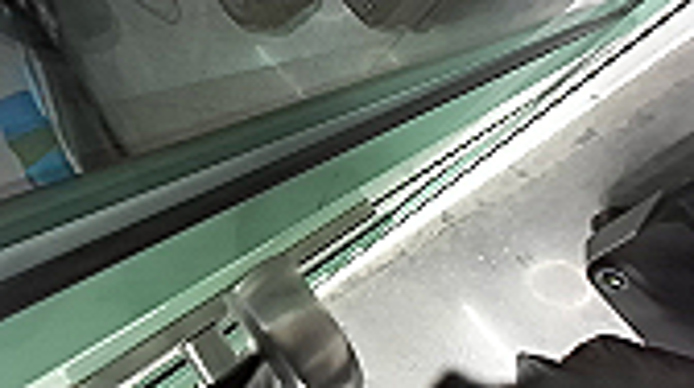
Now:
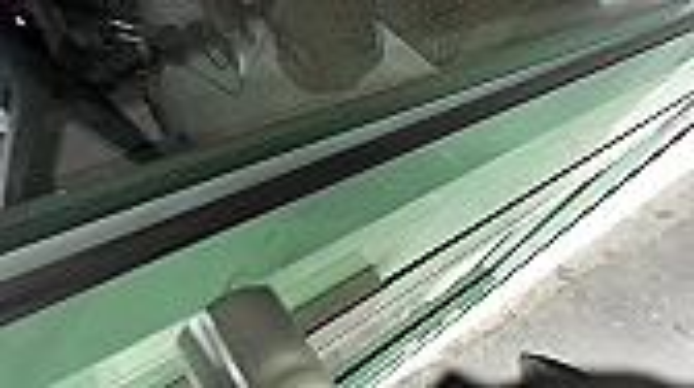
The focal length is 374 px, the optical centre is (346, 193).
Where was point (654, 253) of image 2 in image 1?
[512, 203]
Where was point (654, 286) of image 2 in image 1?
[508, 228]
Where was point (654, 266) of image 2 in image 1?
[510, 212]
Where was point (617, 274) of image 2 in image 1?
[485, 219]
